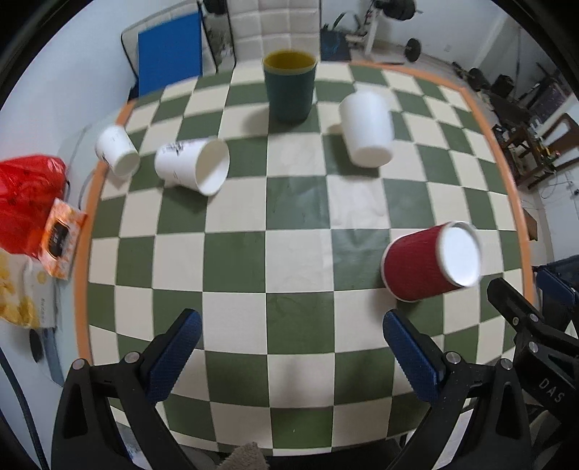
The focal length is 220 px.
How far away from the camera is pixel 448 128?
1.004 ft

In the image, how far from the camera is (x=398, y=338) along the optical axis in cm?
9.0

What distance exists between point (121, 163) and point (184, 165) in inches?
6.15

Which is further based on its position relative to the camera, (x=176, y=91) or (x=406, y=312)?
(x=176, y=91)

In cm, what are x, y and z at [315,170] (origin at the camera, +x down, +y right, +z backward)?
(-10.1, 3.4, -28.5)

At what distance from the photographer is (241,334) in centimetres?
24.1

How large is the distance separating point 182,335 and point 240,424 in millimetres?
229

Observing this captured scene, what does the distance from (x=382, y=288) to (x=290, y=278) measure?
112mm

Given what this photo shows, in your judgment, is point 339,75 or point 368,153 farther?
point 339,75

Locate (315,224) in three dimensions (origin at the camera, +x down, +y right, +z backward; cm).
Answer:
(-2.5, 3.0, -26.8)

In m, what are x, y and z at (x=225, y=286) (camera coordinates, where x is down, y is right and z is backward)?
(0.049, -0.077, -0.254)

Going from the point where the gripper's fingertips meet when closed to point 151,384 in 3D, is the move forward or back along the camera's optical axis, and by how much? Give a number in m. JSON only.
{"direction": "back", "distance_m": 0.073}

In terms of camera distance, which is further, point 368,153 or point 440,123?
point 440,123

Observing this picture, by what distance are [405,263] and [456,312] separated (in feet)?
0.46

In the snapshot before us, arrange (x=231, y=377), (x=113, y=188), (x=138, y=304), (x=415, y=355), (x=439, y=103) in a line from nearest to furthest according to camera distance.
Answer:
(x=415, y=355), (x=231, y=377), (x=138, y=304), (x=113, y=188), (x=439, y=103)

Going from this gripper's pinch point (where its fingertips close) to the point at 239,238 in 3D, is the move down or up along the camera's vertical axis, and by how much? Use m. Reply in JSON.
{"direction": "up", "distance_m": 0.043}

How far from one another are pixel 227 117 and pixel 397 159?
0.911 feet

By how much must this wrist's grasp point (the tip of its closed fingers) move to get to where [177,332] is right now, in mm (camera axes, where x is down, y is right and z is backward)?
(4, -50, 46)

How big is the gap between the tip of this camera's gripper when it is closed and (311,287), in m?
0.12

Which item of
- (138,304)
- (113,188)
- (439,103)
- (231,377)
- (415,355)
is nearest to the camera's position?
(415,355)

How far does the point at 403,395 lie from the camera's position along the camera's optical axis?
216 millimetres

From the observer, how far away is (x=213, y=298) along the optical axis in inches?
9.87

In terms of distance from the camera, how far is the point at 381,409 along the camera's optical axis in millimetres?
213

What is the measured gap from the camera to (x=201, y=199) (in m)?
0.28

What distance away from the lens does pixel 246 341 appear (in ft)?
0.78

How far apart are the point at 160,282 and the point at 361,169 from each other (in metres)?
0.31

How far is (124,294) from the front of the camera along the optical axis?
0.25 m
